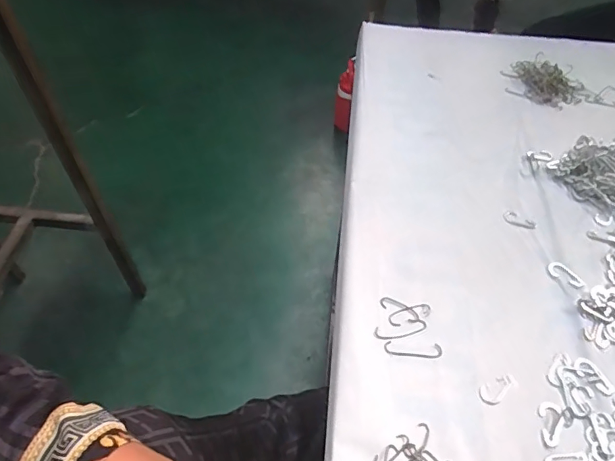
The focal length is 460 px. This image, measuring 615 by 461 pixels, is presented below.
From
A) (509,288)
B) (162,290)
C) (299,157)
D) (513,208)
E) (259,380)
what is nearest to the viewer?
(509,288)

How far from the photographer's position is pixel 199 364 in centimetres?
126.3

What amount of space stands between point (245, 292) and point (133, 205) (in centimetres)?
49.7

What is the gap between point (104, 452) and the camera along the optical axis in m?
0.256

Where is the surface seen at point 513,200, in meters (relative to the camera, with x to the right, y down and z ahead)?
(0.253, -0.037, 0.561)

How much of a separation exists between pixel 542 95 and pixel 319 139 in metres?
1.202

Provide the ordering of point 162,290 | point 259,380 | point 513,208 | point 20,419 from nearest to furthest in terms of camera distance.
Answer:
point 20,419 < point 513,208 < point 259,380 < point 162,290

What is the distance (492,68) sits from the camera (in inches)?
29.06

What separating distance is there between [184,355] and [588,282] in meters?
1.065

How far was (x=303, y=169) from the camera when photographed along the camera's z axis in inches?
69.33

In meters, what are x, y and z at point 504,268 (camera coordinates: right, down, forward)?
(0.214, 0.041, 0.494)

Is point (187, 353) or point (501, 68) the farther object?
point (187, 353)

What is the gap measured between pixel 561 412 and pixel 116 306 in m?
1.242

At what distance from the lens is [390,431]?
15.10 inches

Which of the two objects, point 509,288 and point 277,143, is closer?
point 509,288

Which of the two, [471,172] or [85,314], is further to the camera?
[85,314]

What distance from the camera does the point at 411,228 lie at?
0.526 meters

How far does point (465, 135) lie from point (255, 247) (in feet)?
3.133

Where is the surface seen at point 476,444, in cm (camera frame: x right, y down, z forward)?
(14.2, 18.0, 38.3)

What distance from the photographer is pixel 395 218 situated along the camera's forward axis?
53.2 cm

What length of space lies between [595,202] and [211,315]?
1.056 meters

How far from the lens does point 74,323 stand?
1.336 meters

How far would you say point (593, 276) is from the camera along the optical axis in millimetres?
488
